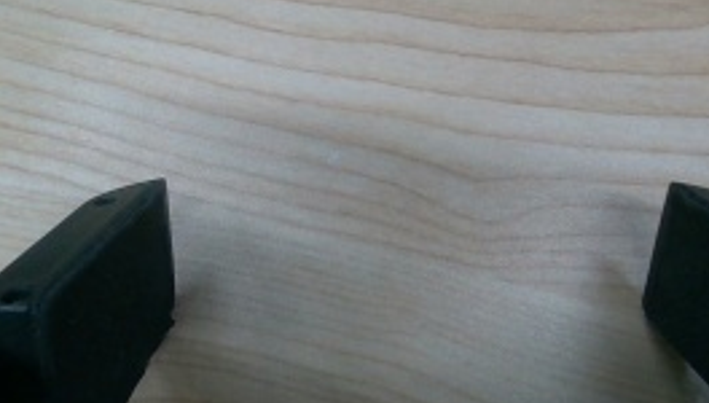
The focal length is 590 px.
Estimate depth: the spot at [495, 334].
The camera is 99 millimetres from the spot at [495, 334].
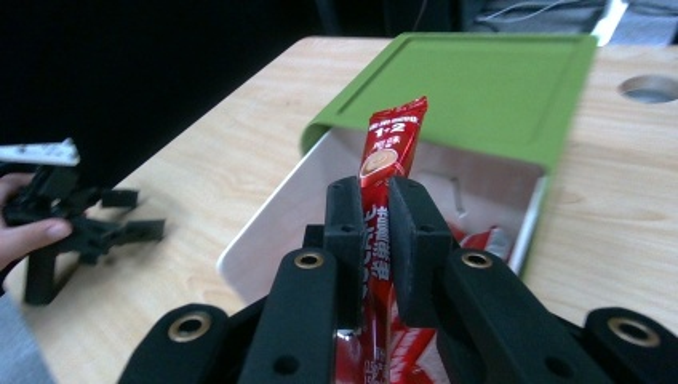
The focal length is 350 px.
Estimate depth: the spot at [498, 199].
The camera is 215 millimetres from the spot at [498, 199].
